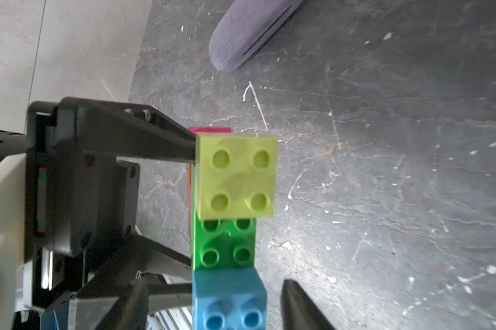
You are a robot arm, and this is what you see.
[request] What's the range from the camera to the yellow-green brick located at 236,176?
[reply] The depth is 9.7 cm.
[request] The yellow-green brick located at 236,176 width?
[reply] About 3.1 cm across.
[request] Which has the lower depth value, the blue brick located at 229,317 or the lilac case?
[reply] The blue brick sits closer.
